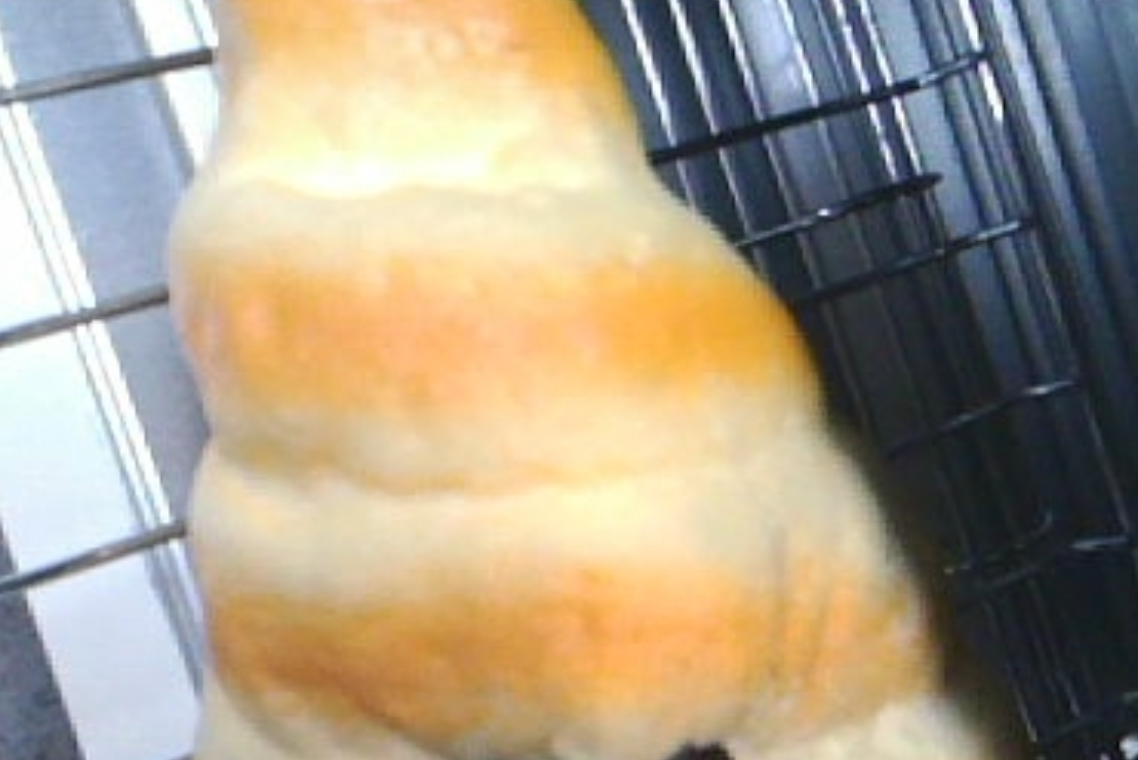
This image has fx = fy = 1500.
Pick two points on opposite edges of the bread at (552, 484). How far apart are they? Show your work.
Actual size: about 5.6 cm
Opposite edges: (213, 657), (808, 354)
Size in the image = sqrt((808 - 213)^2 + (657 - 354)^2) = 668 px
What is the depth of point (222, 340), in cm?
11.7
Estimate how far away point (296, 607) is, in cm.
11.3
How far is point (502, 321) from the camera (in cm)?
11.2
